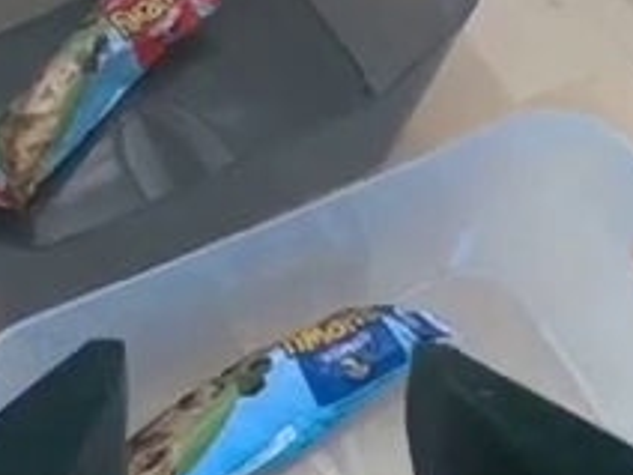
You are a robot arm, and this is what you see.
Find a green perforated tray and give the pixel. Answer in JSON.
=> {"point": null}
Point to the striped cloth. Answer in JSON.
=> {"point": null}
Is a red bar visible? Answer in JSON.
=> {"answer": true}
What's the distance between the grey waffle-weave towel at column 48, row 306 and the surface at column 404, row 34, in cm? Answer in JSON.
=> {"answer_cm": null}
